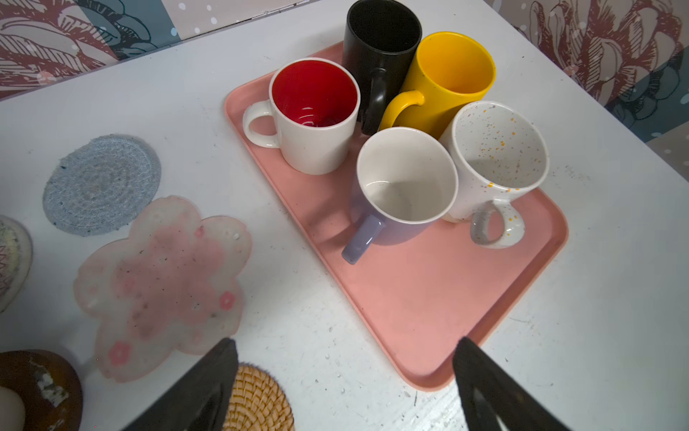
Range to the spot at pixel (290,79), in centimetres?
About 24.2 centimeters.

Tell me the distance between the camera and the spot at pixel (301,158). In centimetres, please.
About 25.5 centimeters.

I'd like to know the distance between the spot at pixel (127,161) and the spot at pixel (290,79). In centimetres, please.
About 19.9 centimeters.

